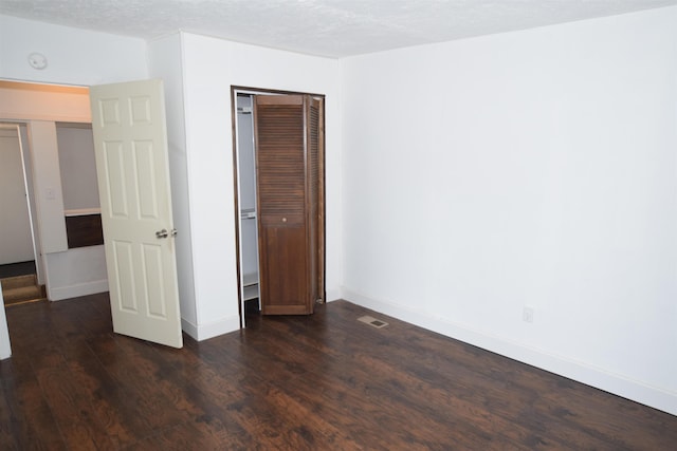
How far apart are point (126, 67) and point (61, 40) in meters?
0.47

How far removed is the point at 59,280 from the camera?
15.4 feet

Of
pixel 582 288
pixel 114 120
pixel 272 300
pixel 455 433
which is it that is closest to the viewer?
pixel 455 433

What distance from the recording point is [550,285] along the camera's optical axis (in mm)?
3008

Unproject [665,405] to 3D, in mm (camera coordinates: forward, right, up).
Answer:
(2574, 1949, -1070)

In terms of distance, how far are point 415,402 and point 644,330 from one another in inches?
57.6

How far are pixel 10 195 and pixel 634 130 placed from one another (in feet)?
25.3

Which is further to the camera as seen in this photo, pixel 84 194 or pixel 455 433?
pixel 84 194

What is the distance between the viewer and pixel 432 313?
149 inches

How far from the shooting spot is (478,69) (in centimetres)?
321

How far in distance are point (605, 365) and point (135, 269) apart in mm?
3519

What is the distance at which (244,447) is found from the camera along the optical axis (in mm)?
2299

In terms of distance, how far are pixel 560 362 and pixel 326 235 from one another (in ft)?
7.71

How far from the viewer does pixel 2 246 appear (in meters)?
6.36

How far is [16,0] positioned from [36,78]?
0.70 meters

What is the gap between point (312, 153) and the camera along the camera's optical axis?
4.02 meters

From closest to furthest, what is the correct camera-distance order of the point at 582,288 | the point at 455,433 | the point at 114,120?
the point at 455,433
the point at 582,288
the point at 114,120

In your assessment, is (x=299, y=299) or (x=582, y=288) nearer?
(x=582, y=288)

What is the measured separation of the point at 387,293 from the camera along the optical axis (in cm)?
415

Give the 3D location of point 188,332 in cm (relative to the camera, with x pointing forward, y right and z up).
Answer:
(371, -128, -92)

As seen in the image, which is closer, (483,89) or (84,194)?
(483,89)

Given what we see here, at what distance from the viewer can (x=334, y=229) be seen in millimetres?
4488

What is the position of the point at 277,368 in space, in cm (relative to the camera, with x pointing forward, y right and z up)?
(314, -44, -104)
